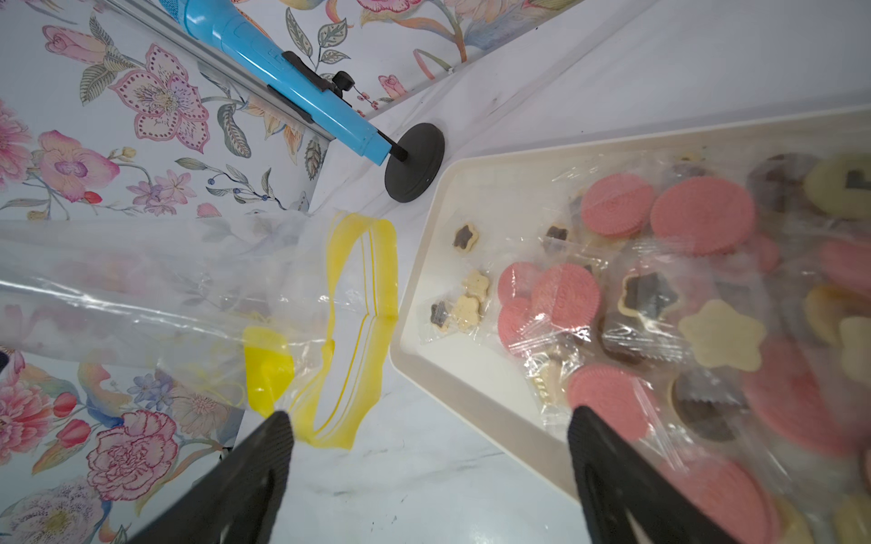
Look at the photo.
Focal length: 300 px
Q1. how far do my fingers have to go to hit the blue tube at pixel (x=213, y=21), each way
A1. Travel 0.19 meters left, 0.14 meters up and 0.27 meters forward.

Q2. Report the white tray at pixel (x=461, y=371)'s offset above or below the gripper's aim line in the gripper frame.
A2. The up/down move of the end effector in its own frame that lines it up with the white tray at pixel (x=461, y=371) is 0.12 meters down.

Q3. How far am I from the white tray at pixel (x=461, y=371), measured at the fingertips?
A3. Around 0.19 meters, I'd say.

